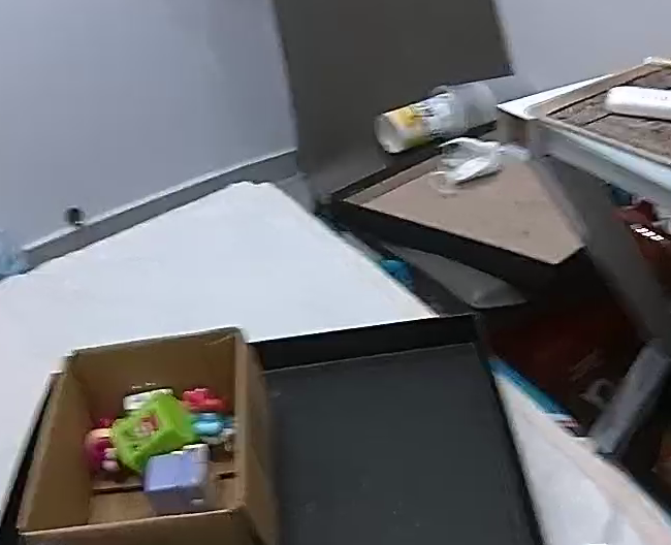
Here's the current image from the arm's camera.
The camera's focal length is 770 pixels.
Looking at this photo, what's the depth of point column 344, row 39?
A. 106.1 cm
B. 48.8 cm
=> A
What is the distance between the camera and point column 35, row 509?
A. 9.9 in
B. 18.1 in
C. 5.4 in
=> B
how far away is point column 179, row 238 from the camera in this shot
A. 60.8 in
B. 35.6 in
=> B
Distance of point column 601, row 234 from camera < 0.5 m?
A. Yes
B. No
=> B
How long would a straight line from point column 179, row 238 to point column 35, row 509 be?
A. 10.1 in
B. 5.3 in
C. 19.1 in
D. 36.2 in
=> C
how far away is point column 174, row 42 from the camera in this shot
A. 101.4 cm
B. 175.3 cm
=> B
